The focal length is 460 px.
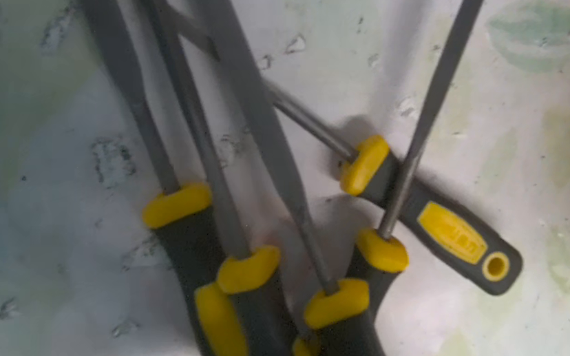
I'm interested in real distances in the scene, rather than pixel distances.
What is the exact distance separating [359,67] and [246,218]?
4.8 cm

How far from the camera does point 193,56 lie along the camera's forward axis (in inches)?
4.49

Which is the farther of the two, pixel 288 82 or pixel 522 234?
pixel 522 234

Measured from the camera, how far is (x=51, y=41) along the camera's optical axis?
0.361 feet

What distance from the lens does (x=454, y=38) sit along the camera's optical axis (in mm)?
121

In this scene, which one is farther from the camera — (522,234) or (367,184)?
(522,234)

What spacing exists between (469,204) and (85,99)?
0.352 feet

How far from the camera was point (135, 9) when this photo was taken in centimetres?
11.0

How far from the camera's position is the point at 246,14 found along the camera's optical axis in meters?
0.114

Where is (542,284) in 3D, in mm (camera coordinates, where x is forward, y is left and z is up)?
(147, -87, -34)

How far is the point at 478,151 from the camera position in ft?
0.430

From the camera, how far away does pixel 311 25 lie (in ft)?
0.380

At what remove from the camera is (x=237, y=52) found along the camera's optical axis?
0.112 meters

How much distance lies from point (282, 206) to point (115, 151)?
4.3cm

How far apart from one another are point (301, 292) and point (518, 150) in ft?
0.250

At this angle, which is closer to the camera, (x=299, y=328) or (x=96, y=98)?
(x=96, y=98)

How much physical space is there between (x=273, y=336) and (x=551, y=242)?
0.097 meters

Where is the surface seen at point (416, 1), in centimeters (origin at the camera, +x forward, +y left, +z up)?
(11.7, -3.6, 4.4)

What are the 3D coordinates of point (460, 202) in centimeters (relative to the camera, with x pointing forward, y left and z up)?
(13.4, -5.4, -0.7)

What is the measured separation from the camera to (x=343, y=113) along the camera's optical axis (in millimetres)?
123

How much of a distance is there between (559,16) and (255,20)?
88mm
